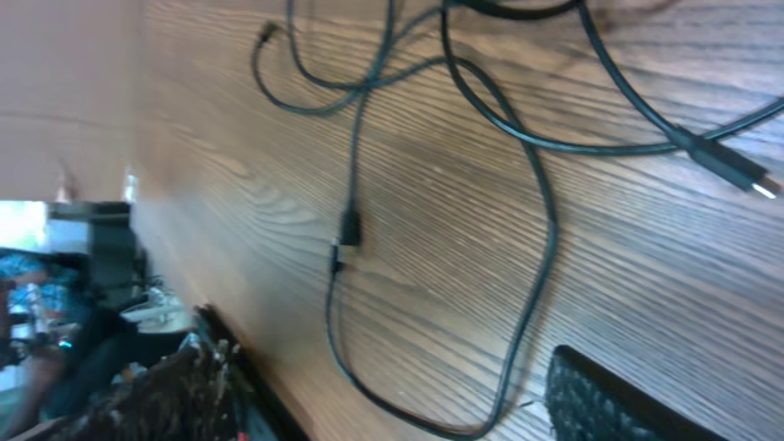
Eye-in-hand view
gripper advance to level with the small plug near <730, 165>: 76mm.
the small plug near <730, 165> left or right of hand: Right.
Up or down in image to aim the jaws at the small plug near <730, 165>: Up.
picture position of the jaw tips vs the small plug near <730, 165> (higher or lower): Lower.
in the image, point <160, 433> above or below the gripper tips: Below.
